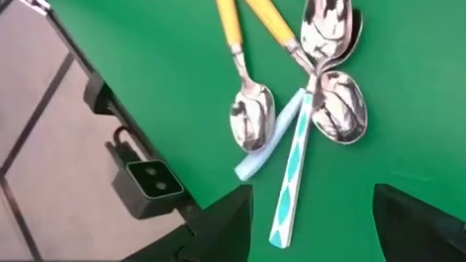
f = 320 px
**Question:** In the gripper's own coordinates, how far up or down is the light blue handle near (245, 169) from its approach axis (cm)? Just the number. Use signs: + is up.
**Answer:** -5.8

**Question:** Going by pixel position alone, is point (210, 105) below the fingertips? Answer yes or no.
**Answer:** No.

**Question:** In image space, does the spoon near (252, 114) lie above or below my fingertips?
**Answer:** Above.

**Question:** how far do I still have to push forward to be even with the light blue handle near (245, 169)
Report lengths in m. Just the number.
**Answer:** 0.141

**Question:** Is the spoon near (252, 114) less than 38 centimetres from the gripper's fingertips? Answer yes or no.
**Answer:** Yes.

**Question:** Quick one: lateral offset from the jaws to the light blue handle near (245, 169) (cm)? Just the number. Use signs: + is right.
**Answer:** -3.9

